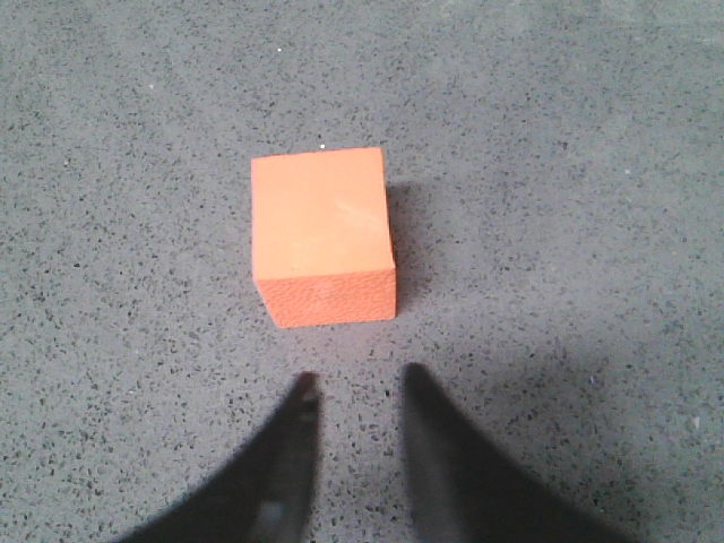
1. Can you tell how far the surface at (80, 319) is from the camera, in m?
0.286 metres.
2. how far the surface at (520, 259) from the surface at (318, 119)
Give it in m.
0.148 metres.
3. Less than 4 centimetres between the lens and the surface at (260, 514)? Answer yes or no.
No.
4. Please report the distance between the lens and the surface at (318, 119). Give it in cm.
34.1 centimetres.
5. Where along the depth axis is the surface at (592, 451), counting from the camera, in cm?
24.6 centimetres.
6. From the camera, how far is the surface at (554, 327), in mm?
273 millimetres.
